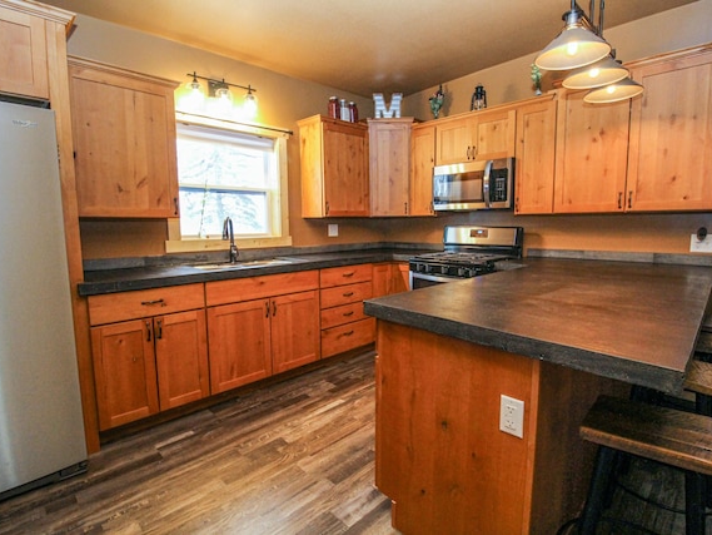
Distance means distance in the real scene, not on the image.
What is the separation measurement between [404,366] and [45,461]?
1.80 metres

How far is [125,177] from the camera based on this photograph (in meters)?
2.44

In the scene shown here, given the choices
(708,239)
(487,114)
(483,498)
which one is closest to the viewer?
(483,498)

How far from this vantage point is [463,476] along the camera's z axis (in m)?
1.28

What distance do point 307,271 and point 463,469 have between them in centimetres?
209

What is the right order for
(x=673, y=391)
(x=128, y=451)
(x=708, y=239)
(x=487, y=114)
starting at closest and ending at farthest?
1. (x=673, y=391)
2. (x=128, y=451)
3. (x=708, y=239)
4. (x=487, y=114)

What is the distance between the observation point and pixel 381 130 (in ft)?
12.8

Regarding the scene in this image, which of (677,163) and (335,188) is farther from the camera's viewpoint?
(335,188)

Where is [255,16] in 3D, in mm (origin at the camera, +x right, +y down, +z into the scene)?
(-676, -1696, 2606)

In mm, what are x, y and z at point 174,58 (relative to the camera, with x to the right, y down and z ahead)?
(-1392, -1607, 2967)

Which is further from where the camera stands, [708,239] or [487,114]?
[487,114]

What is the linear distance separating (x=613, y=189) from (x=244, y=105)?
2967mm

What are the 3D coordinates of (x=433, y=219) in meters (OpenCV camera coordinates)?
(0.85, -0.52, 4.17)

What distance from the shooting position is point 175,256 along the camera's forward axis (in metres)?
3.02

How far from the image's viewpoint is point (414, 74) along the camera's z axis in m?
3.73

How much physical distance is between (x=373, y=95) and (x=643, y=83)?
7.80 feet

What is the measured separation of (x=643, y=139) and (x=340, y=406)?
271 centimetres

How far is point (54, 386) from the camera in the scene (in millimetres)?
1854

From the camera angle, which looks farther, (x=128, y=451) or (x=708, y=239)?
(x=708, y=239)

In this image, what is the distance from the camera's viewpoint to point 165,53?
292 cm

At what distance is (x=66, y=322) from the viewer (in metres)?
1.88

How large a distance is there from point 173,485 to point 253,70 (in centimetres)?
319

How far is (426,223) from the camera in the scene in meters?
4.25
